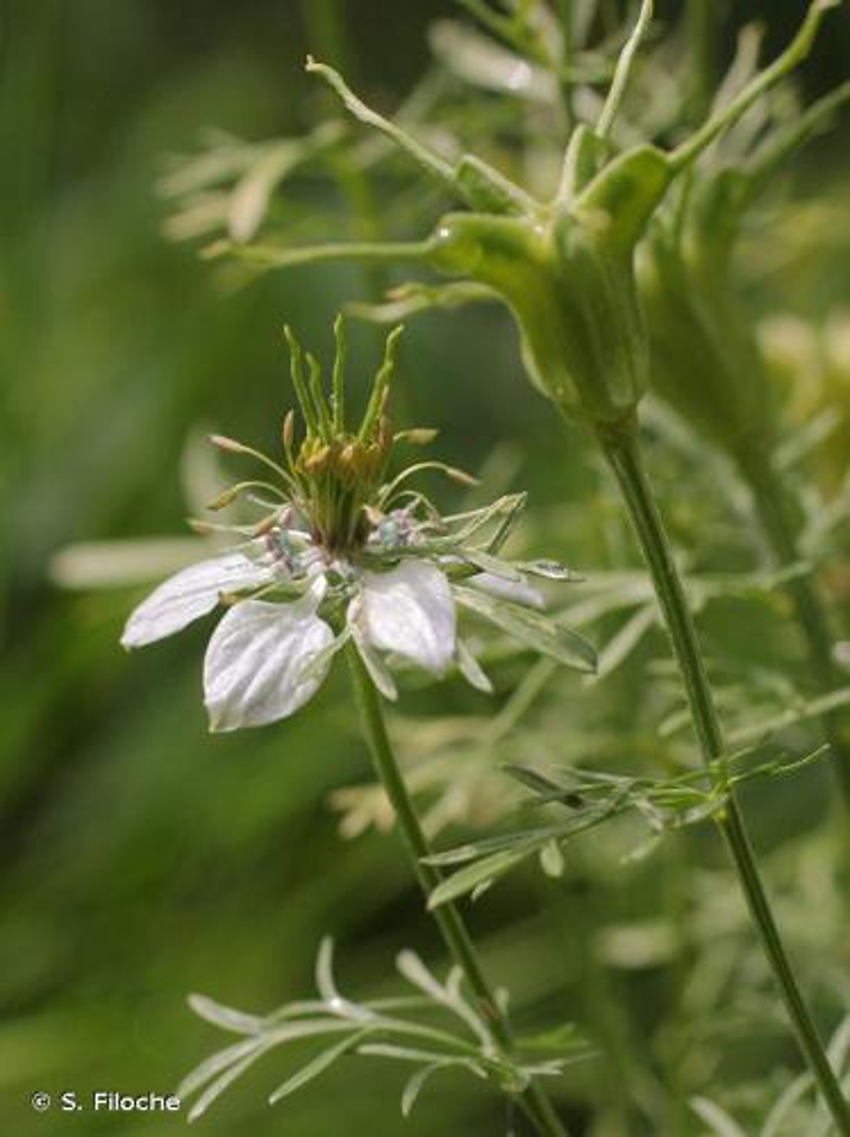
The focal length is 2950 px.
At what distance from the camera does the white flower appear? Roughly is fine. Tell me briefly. Its depth is about 199 mm.
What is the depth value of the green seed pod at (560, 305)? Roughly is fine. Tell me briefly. Around 195 mm.
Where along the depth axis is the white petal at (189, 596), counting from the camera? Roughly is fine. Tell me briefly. It's 206 mm away.
